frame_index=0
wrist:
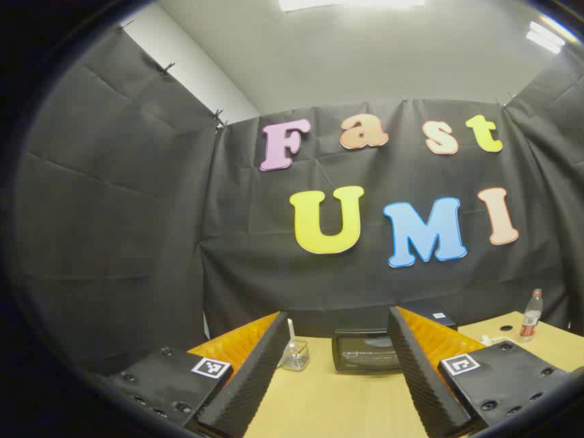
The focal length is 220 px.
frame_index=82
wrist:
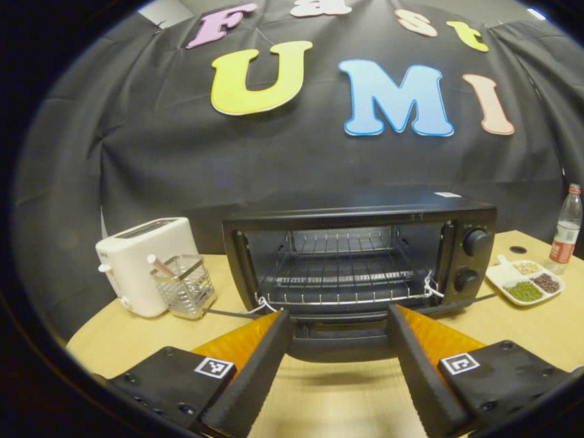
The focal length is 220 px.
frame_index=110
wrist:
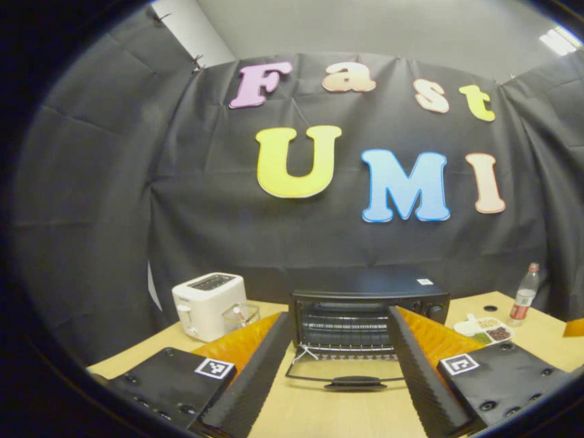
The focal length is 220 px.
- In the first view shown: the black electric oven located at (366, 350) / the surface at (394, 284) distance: 406 mm
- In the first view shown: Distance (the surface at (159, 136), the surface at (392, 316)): 1266 mm
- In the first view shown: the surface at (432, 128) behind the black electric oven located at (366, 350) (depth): 397 mm
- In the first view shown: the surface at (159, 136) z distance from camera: 927 mm
